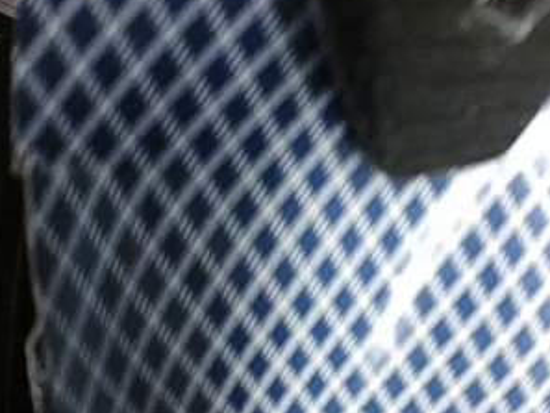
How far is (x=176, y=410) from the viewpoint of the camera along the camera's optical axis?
0.054m

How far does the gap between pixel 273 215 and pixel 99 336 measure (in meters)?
0.019

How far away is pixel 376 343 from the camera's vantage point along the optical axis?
5.5 centimetres

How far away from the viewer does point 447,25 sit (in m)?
0.041

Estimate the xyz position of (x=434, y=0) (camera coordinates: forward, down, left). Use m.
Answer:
(0.039, -0.014, -0.011)

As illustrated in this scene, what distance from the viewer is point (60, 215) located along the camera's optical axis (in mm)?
49

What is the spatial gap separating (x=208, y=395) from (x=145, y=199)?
0.060 ft

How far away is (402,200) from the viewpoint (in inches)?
2.13

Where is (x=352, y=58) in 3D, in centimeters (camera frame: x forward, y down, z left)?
(4.5, -1.1, -0.6)

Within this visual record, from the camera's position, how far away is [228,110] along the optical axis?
0.162ft

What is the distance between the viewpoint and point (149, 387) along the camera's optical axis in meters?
0.054

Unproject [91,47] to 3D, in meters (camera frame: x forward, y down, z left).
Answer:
(0.045, -0.012, 0.014)

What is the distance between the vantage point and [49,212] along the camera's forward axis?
0.049m

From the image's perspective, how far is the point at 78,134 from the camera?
4.7cm

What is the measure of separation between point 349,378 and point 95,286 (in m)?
0.024

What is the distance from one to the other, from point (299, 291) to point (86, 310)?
0.061ft

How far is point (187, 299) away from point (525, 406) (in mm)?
34

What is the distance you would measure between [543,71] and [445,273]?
2.0cm
